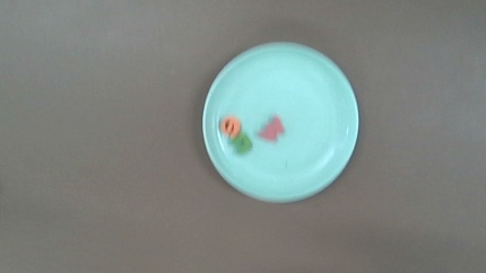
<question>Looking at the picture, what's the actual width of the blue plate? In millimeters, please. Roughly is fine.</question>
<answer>199 mm</answer>
